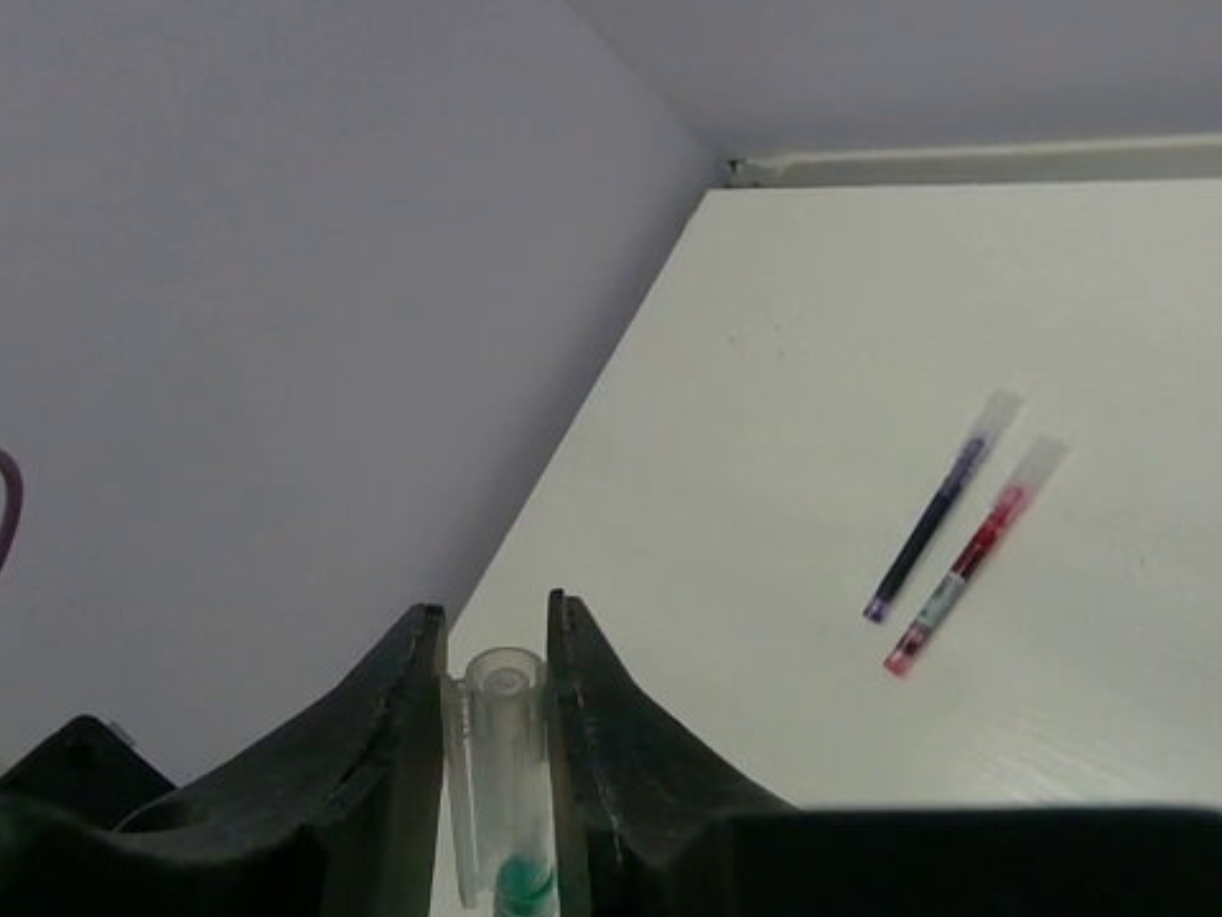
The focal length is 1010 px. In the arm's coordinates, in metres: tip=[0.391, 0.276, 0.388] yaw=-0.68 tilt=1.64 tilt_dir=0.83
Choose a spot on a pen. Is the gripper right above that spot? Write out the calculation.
Pen: pixel (1047, 452)
Going straight down, the gripper lands: below the picture
Offset right in the picture ≈ 0.037 m
Offset up in the picture ≈ 0.273 m
Picture right, in the arm's axes = (cos(yaw), sin(yaw)) = (cos(-0.68), sin(-0.68)) = (0.778, -0.629)
Picture up, in the arm's axes = (-sin(yaw), cos(yaw)) = (0.629, 0.778)
Move = offset right * picture right + offset up * picture up = 0.037 * (0.778, -0.629) + 0.273 * (0.629, 0.778) = (0.201, 0.189) m
New position = tip + move = (0.391, 0.276) + (0.201, 0.189) = (0.592, 0.465) m
Length of the move = sqrt(0.201^2 + 0.189^2) = 0.276 m
Lined up (within 0.02 m)? 0.276 >= 0.02, so no
